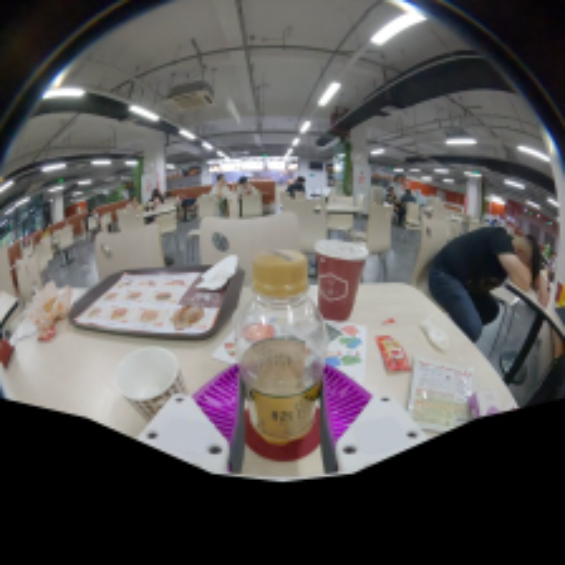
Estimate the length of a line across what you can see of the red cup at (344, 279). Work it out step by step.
Actual size ~ 6.5 cm
Opposite edges: (319, 279), (359, 279)
Apparent size = 359 - 319 = 40 px
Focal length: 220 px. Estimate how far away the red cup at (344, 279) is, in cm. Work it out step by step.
Depth = focal length * actual size / apparent size = 220 * 6.5 / 40 = 35.8 cm
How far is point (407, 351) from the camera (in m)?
0.29
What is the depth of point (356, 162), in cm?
574.6
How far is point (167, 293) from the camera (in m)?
0.44
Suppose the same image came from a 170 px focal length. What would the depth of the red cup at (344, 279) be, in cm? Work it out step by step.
Depth = focal length * actual size / apparent size = 170 * 6.5 / 40 = 27.6 cm
